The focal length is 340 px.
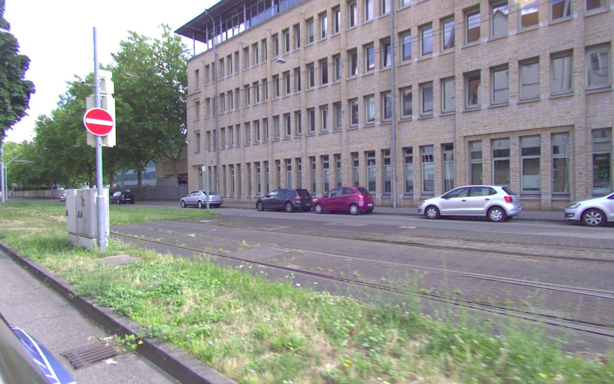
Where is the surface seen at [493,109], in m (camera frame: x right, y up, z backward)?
(9.32, 4.01, -16.68)

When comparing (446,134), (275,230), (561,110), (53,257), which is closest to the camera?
(53,257)

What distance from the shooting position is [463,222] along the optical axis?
13.2 meters

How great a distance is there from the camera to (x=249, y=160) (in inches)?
1168

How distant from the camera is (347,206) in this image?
17517mm

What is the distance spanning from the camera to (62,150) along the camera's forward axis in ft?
203

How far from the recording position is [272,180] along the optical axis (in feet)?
90.7

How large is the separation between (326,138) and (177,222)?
481 inches

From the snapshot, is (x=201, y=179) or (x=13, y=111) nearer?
(x=13, y=111)

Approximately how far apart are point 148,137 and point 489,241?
37.1m

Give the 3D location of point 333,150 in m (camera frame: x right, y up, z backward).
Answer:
(1.87, 2.80, -23.45)

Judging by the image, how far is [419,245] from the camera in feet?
26.9

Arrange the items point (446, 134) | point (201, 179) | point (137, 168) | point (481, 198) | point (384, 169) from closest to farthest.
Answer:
point (481, 198) → point (446, 134) → point (384, 169) → point (201, 179) → point (137, 168)

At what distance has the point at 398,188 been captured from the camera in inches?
795

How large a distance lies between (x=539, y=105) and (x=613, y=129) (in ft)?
9.47

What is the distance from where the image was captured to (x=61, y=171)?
74.1 m

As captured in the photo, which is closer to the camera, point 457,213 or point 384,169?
point 457,213

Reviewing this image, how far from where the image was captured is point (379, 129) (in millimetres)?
21092

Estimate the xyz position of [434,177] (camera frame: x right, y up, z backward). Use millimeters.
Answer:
(7355, 804, -19400)

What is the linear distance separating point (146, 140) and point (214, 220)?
25075 mm

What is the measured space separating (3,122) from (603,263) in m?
20.9

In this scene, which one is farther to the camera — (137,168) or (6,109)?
(137,168)

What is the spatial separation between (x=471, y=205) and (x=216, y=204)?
19.2 m
